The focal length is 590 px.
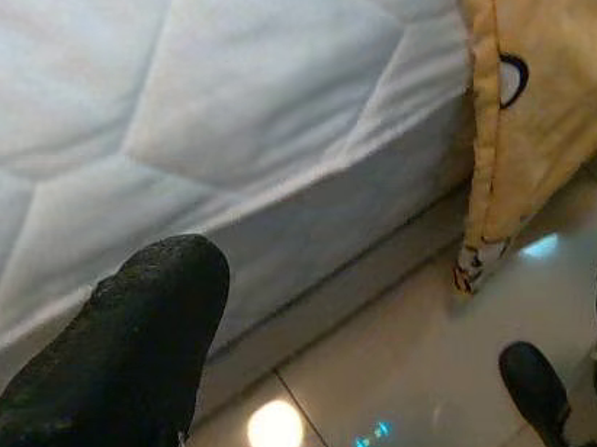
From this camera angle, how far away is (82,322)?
7.5cm

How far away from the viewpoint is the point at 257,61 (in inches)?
10.47

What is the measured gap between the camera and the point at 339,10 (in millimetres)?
273

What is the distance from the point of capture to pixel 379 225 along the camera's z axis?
1.572 feet

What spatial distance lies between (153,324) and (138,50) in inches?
7.86

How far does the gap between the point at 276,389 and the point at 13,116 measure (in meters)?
0.57

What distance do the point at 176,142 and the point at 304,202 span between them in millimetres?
96

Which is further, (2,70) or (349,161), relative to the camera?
(349,161)

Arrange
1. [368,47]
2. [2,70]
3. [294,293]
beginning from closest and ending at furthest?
[2,70], [368,47], [294,293]

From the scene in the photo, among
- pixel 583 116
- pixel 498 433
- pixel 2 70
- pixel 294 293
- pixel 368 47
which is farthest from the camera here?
pixel 498 433

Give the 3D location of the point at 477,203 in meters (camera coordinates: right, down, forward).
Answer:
(0.137, -0.015, 0.448)

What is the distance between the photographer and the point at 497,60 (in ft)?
1.05

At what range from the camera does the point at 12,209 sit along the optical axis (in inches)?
9.74

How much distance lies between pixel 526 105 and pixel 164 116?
0.721 ft

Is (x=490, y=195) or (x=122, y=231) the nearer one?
(x=122, y=231)

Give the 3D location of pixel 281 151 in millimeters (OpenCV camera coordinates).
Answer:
(-8, -35, 294)

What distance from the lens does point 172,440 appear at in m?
0.08

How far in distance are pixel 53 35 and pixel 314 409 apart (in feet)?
1.94

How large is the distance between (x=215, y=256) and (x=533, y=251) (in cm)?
77.8

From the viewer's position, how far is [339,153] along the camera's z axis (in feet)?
1.03

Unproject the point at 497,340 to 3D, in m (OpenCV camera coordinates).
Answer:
(0.261, 0.154, 0.759)

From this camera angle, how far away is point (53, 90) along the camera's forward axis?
24.5 cm

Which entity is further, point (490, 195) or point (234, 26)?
point (490, 195)
